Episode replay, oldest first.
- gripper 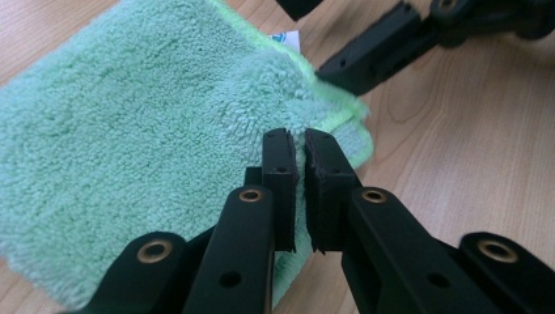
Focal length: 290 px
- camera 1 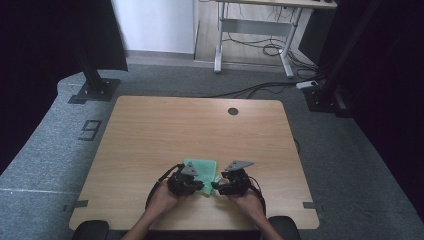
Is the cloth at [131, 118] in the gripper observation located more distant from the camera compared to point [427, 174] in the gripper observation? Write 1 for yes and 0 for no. 0
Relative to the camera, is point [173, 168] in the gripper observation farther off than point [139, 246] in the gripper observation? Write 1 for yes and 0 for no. 1
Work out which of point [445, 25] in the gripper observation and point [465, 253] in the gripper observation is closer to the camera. Point [465, 253] in the gripper observation
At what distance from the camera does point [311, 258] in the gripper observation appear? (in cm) 12.0cm
